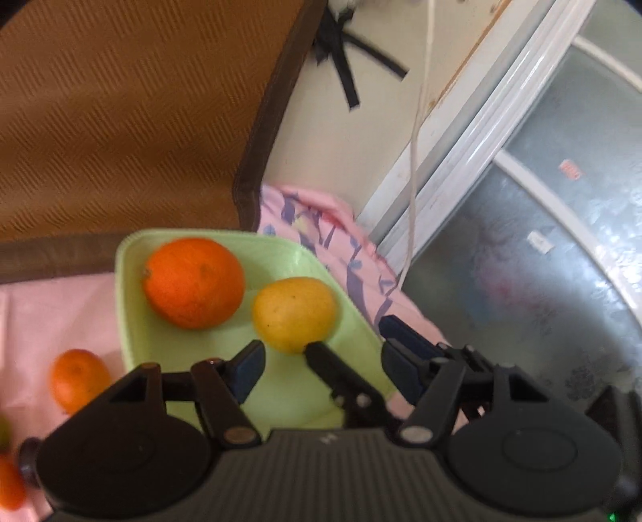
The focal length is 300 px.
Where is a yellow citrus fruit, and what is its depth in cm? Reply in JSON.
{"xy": [295, 312], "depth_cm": 20.4}
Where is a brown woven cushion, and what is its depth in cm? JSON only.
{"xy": [141, 113], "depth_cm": 19.3}
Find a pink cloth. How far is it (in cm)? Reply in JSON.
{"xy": [88, 323], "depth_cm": 16.0}
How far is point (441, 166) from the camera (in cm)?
45.0
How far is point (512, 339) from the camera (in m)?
0.38
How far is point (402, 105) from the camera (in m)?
0.39
